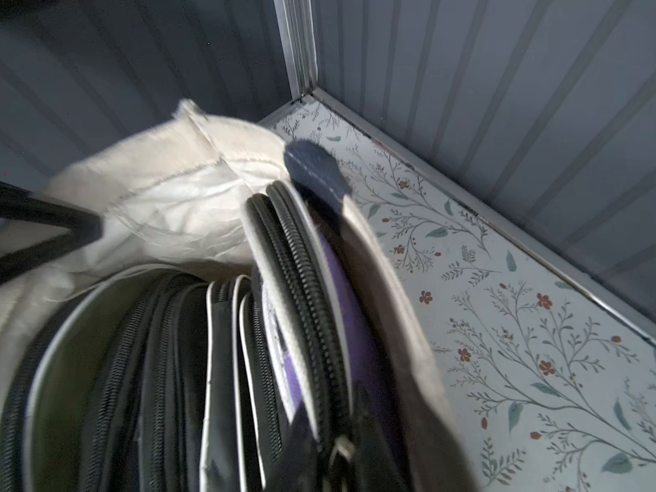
Prompt: Which one is farther, camera-wise: point (339,420) or point (545,182)?
A: point (339,420) B: point (545,182)
Response: B: point (545,182)

Prompt: Work out whether point (617,440) or point (314,457) is the more distant one.
A: point (314,457) B: point (617,440)
Response: B: point (617,440)

Prompt: How far is point (132,259) from where the picture was taken?
A: 5 inches B: 8 inches
Response: B: 8 inches

Prompt: How far back from the lens is point (593,68)?
A: 4 inches B: 10 inches
Response: B: 10 inches

Prompt: I want to know how far point (597,324) is from point (339,420).
A: 31 inches B: 62 inches C: 8 inches D: 16 inches
Response: D: 16 inches

Prompt: what depth is point (597,324) at
A: 4 inches B: 7 inches C: 12 inches D: 2 inches
Response: C: 12 inches

Prompt: Taking depth into account, what's the distance between point (545,182) and point (314,457)?
A: 16 inches B: 32 inches C: 61 inches
Response: A: 16 inches

